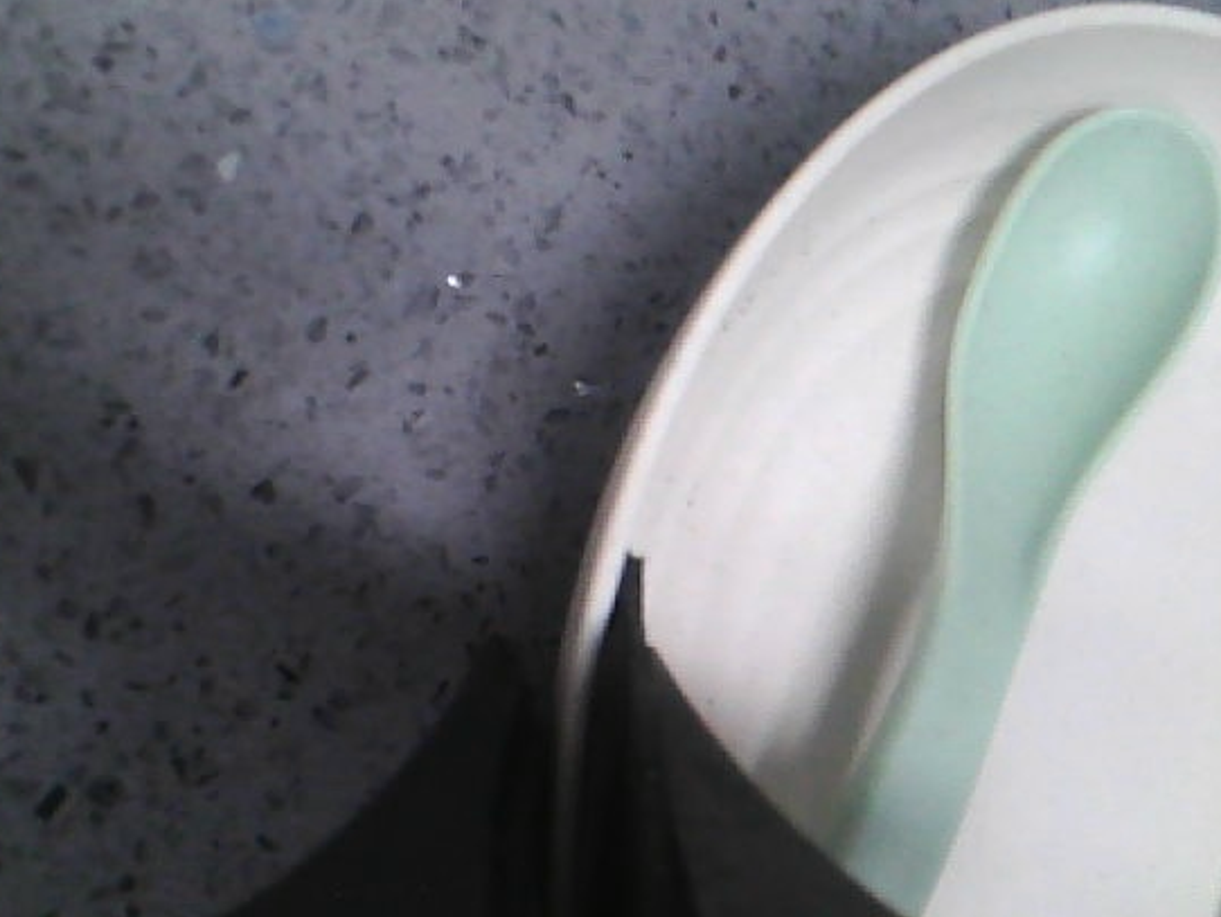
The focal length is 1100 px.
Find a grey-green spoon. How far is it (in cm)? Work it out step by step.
Location: (1098, 269)
Endpoints: (833, 837), (1168, 116)
Span in pixels = sqrt((1168 - 833)^2 + (837 - 116)^2) = 795 px
Physical span ≈ 12.6 cm
Depth = focal length * physical span / span in pixels = 1100 * 12.6 / 795 = 17.4 cm
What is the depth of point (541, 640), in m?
0.147
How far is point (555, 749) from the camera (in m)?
0.118
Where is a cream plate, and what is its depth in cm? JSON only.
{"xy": [776, 476], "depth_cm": 16.0}
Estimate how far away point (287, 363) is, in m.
0.134
